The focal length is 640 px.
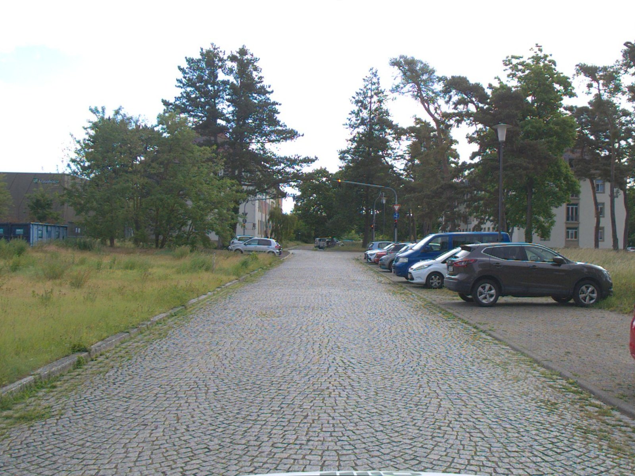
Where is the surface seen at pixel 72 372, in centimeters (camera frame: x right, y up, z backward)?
(-296, -155, -785)

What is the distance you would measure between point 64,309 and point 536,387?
9139mm

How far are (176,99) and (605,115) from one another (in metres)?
47.8

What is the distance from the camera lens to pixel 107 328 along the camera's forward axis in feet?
32.9

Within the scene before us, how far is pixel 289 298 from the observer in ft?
55.0

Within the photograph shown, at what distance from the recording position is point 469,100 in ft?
159

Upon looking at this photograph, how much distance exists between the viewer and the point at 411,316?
1331 centimetres

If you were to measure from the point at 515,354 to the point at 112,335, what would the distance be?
6062 mm

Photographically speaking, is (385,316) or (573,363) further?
(385,316)

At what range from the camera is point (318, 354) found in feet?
28.1

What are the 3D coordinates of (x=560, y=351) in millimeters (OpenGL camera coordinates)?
(3670, -1636, -9579)

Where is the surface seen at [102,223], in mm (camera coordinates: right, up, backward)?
(-15331, 953, -46110)

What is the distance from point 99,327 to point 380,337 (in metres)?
4.39

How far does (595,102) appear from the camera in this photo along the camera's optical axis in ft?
244

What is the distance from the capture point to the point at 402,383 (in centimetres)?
688

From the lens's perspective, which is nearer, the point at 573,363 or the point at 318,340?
the point at 573,363

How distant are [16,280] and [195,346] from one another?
13.5m

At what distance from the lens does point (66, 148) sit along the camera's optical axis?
46.8 meters

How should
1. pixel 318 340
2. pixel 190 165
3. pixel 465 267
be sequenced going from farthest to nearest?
pixel 190 165
pixel 465 267
pixel 318 340

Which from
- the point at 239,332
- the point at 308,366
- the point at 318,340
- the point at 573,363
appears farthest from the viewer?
the point at 239,332

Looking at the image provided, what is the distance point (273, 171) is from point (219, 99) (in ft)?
30.8

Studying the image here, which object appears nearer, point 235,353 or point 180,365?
point 180,365

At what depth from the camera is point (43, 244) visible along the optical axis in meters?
38.4
